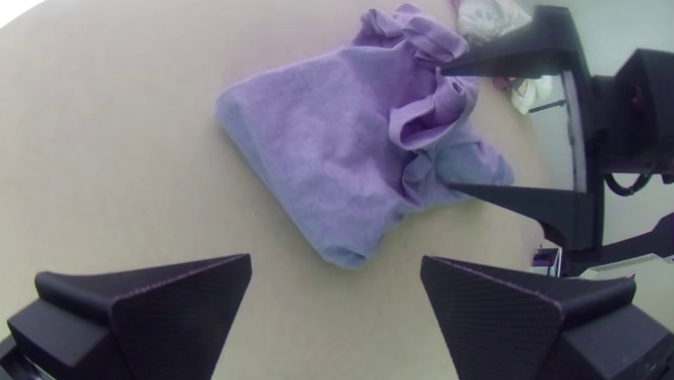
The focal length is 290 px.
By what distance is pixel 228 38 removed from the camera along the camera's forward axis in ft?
0.672

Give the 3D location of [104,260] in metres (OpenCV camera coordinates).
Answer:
(-0.152, 0.046, 0.139)

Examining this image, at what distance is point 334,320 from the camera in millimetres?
229

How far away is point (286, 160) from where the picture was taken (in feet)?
0.605

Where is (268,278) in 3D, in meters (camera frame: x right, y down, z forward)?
(-0.051, 0.066, 0.203)

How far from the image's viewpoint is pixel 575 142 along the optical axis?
12.7 centimetres

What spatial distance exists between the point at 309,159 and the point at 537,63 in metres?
0.164

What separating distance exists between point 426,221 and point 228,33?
270 millimetres

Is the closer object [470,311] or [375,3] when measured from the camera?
[470,311]

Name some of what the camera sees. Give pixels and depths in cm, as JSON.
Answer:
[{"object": "t-shirt", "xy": [313, 142], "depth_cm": 19.6}]

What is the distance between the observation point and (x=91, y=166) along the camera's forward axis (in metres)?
0.141

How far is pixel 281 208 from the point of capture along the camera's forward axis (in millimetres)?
216

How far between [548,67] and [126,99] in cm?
28.7

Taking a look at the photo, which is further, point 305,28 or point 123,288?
point 305,28

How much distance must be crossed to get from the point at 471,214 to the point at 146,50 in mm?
407

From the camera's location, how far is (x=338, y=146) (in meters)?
0.207

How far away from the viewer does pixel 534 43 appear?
123mm

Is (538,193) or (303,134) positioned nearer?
(538,193)
